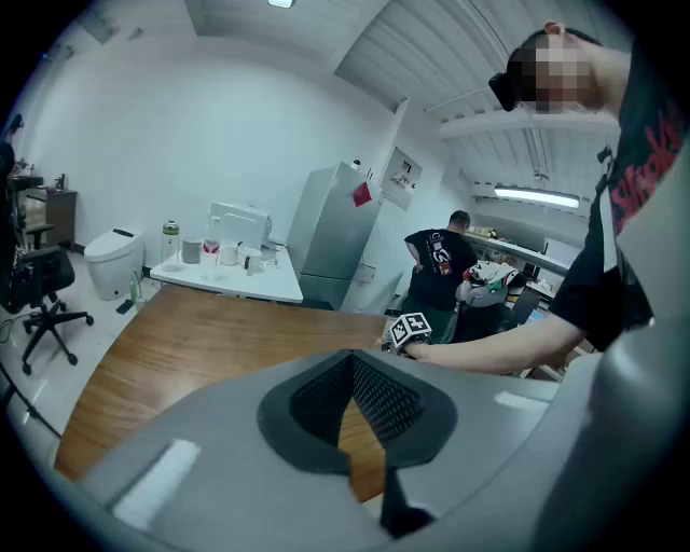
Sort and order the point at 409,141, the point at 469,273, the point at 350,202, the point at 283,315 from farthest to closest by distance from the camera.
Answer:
the point at 409,141, the point at 350,202, the point at 469,273, the point at 283,315

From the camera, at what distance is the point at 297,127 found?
3.715 ft

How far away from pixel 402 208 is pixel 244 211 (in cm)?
176.5

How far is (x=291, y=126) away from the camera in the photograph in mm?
1110

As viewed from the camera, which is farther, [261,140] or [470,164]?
[470,164]

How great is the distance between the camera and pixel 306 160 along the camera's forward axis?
51.38 inches

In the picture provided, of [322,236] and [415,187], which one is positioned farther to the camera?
[415,187]

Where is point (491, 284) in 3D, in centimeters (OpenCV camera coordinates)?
(82.7, 5.6, 74.8)

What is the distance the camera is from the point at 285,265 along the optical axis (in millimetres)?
1015

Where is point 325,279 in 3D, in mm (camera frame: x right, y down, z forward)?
(-185, 48, 1421)

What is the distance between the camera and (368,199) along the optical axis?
128.7 cm

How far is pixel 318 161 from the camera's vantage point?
1.351 meters

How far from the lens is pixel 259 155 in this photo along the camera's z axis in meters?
1.117

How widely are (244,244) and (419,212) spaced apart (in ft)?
6.917

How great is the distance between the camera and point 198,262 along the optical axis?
611 mm

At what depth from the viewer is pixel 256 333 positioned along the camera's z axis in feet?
1.462

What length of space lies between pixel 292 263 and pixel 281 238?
1.025 ft

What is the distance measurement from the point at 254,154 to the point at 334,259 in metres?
1.159

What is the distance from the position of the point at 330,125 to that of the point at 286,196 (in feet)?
2.721

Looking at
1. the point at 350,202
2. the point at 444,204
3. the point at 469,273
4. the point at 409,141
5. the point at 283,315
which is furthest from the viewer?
the point at 444,204

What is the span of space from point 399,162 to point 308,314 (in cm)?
193.6

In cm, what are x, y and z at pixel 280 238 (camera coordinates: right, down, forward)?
(-63.2, -34.5, 149.5)
